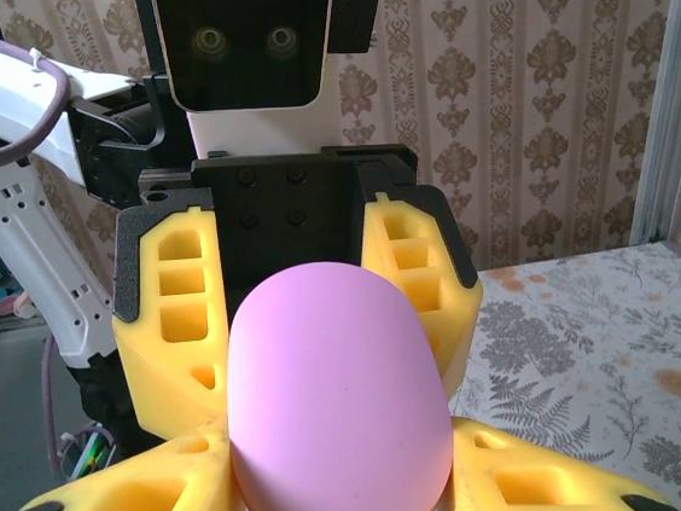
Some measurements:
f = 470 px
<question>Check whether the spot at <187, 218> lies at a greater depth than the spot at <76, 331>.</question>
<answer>No</answer>
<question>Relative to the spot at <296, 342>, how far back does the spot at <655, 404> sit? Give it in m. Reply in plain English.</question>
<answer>Subtracting the depth of the spot at <296, 342> from that of the spot at <655, 404> gives 0.397 m.</answer>
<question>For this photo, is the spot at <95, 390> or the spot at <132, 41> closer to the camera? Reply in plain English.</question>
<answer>Of the spot at <132, 41> and the spot at <95, 390>, the one nearer the lens is the spot at <95, 390>.</answer>
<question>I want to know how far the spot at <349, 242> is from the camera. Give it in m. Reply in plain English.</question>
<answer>The depth of the spot at <349, 242> is 0.169 m.</answer>
